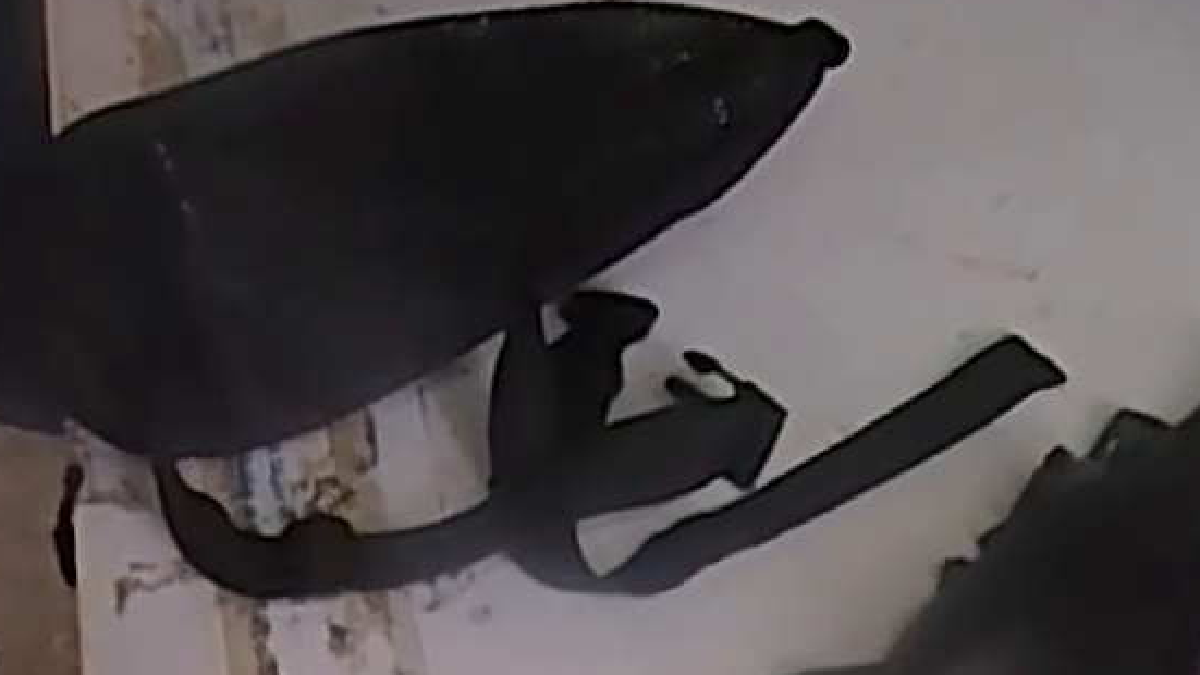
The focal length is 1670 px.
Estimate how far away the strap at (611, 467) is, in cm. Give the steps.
Edges: (153, 467), (938, 456)
True size ≈ 24.4 cm
Apparent size = √((938 - 153)² + (467 - 456)²) = 785 px
Depth = focal length × true size / apparent size = 1670 × 24.4 / 785 = 51.9 cm
